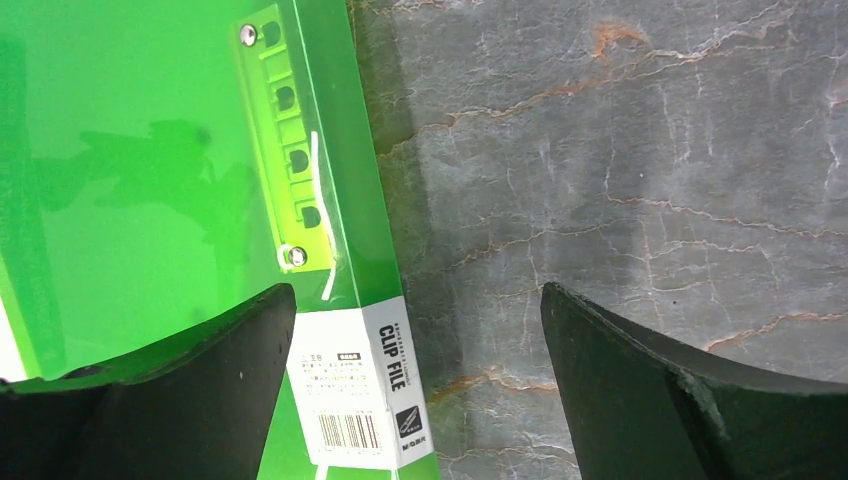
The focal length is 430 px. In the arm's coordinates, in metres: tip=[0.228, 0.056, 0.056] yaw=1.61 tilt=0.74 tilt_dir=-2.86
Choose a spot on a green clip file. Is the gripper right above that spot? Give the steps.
Green clip file: at (151, 150)
Spot straight below the gripper: (441, 259)
Offset right in the picture ≈ -0.133 m
Offset up in the picture ≈ 0.049 m
Picture right, in the arm's axes = (cos(yaw), sin(yaw)) = (cos(1.61), sin(1.61)) = (-0.039, 0.999)
Picture up, in the arm's axes = (-sin(yaw), cos(yaw)) = (-0.999, -0.039)
Move = offset right × picture right + offset up × picture up = -0.133 × (-0.039, 0.999) + 0.049 × (-0.999, -0.039) = (-0.044, -0.135) m
Goal = tip + move = (0.228, 0.056) + (-0.044, -0.135) = (0.184, -0.079) m
Distance to move = √((-0.044)² + (-0.135)²) = 0.142 m
Lined up (within 0.02 m)? 0.142 ≥ 0.02, so no
